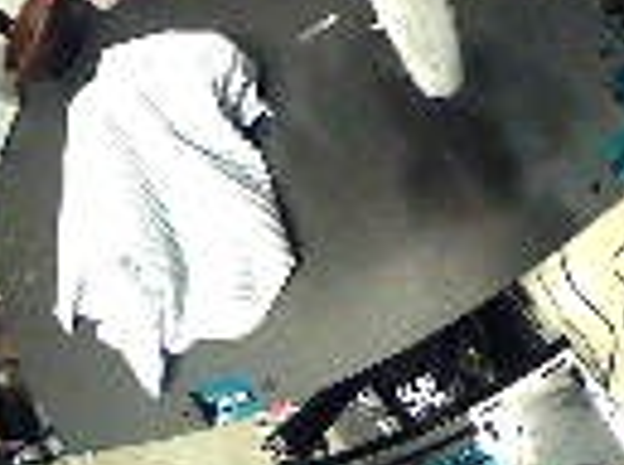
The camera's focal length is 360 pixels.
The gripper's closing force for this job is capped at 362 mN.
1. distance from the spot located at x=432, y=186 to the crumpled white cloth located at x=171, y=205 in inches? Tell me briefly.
Estimated: 11.4 inches.
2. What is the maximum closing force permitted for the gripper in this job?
The maximum permitted closing force is 362 mN.
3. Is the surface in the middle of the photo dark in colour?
Yes, it is.
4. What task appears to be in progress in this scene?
The robot or hand-held gripper appears to be about to pick up or fold a white cloth.
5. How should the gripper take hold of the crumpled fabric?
Pinch a raised fold or edge gently.
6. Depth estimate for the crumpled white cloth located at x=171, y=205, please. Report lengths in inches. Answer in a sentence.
The crumpled white cloth located at x=171, y=205 sits about 17.0 inches away.
